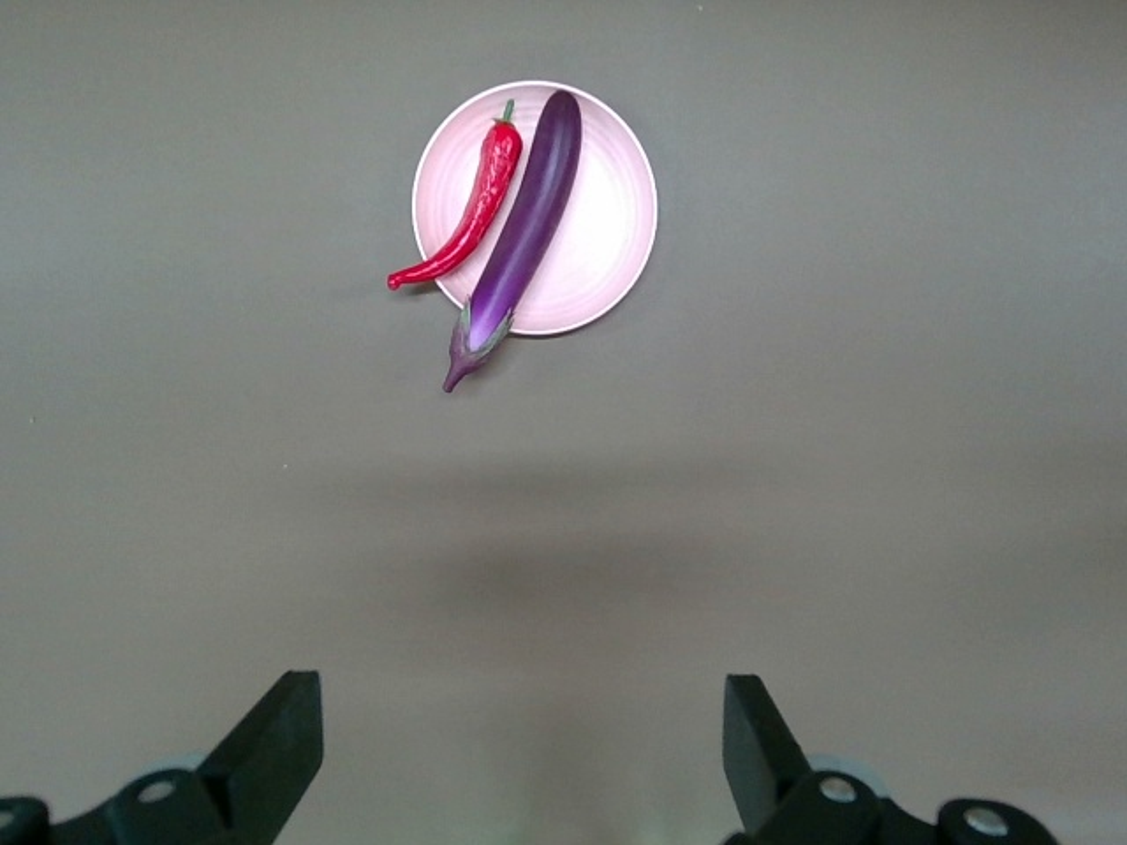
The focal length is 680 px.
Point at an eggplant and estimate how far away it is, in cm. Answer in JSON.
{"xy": [483, 324], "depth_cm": 53.4}
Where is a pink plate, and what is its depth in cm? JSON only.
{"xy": [601, 247], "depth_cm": 57.1}
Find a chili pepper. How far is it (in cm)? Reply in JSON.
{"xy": [502, 141], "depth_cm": 53.6}
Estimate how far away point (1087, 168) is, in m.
0.570
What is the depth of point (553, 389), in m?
0.597
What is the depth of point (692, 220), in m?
0.575
